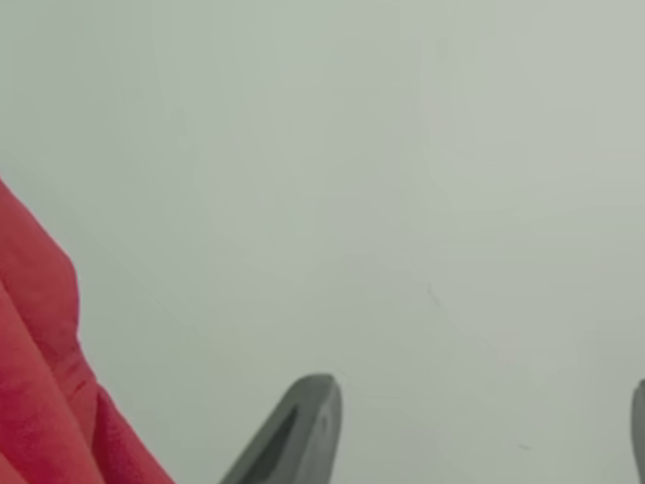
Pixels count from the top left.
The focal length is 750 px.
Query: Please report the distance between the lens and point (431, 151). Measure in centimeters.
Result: 71.6 cm
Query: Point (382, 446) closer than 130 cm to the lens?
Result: yes
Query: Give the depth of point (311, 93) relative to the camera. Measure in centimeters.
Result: 75.8 cm
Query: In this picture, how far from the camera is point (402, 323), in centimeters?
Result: 77.6 cm
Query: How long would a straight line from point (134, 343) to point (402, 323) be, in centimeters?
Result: 34.6 cm
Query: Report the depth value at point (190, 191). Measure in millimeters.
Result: 849 mm
